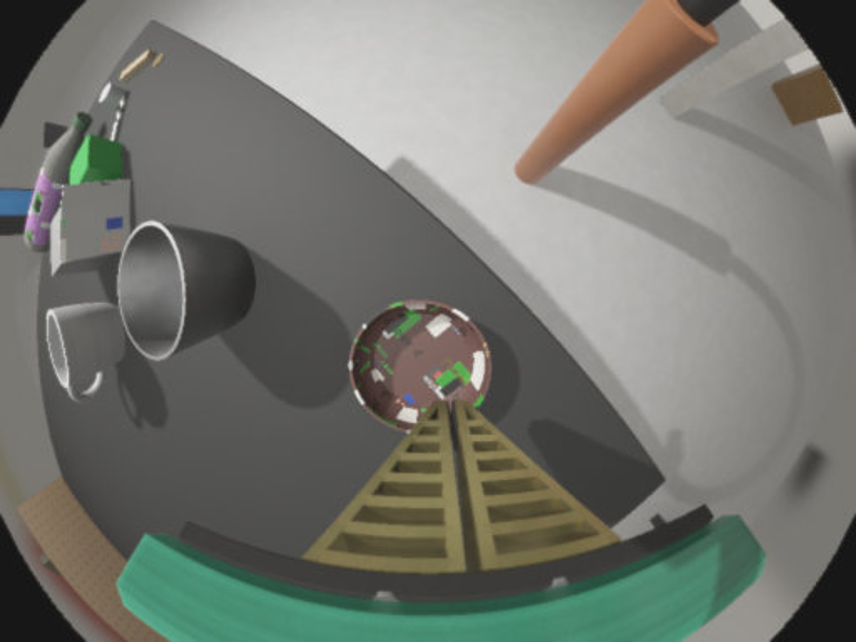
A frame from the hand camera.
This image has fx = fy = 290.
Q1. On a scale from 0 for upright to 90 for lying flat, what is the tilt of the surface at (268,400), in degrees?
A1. 90°

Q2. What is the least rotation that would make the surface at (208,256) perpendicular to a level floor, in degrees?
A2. 3°

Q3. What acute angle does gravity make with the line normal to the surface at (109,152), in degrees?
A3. 90°

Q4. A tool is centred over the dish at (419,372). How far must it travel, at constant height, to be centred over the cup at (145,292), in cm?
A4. 14.9 centimetres

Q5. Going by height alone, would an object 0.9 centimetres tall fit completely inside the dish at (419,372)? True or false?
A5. True

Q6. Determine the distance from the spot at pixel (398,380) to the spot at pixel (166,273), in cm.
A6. 17.5 centimetres

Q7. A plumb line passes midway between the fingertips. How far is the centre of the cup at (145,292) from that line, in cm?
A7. 16.3 centimetres

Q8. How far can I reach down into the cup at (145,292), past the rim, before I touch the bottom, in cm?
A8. 6.5 centimetres

